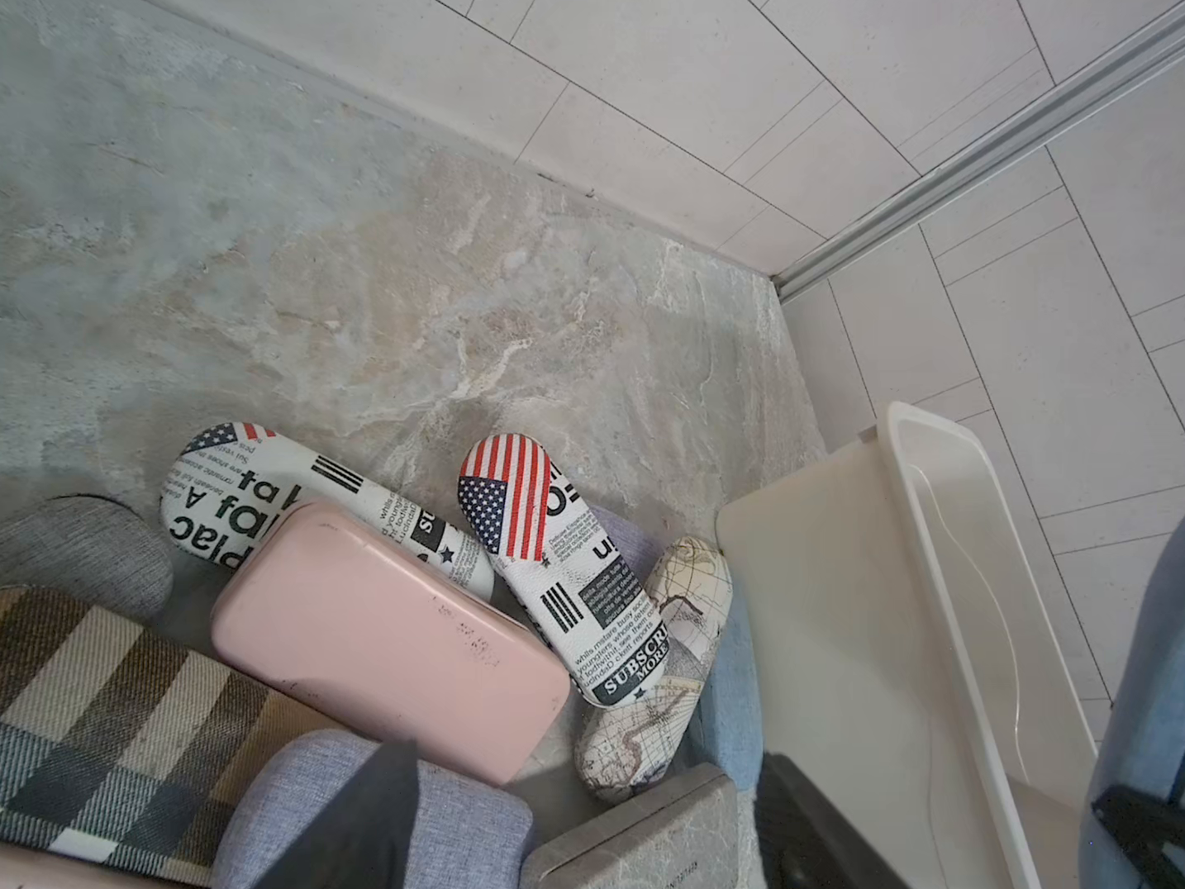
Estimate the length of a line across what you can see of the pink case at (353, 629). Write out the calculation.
Actual size ≈ 16.2 cm
Edge pixels: (248, 560), (534, 748)
Size in the image = √((534 − 248)² + (748 − 560)²) = 342 px
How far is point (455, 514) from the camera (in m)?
0.333
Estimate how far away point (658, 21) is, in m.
0.417
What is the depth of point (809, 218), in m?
0.669
